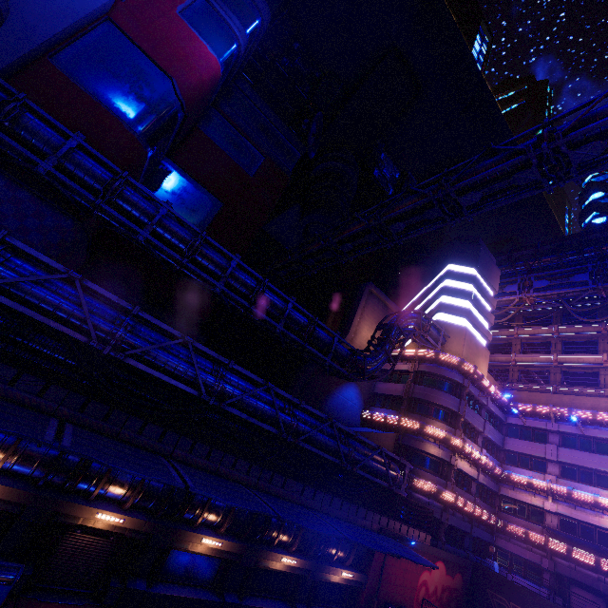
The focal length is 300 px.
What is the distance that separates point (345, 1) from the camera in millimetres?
48812

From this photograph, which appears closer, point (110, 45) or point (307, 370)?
point (110, 45)

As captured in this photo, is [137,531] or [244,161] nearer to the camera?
[137,531]

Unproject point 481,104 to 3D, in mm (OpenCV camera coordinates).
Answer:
(33275, -37557, 57094)

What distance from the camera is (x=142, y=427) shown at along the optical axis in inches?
548

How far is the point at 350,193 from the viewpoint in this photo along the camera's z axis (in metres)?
47.7

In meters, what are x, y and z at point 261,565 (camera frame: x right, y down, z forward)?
(-2.27, 14.04, 16.31)

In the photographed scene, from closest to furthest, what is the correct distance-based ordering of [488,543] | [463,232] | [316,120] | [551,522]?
[551,522]
[488,543]
[316,120]
[463,232]

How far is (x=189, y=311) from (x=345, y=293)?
70.9 ft

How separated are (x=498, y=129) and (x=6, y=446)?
80594 millimetres

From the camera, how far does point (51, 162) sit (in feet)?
48.2

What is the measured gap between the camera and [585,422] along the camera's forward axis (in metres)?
31.1

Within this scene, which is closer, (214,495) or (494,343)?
(214,495)

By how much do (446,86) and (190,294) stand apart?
58.1 metres

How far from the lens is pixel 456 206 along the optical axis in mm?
18047

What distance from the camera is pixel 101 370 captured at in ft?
46.5

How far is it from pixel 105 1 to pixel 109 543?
2942 centimetres

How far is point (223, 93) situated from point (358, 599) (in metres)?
46.0

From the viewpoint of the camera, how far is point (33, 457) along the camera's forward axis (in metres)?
11.7

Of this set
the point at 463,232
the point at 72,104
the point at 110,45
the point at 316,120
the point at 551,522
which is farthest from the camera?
the point at 463,232

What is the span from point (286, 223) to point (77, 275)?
37123 mm

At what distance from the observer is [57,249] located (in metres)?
15.8

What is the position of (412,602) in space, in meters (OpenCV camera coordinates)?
(8.03, 22.05, 22.44)
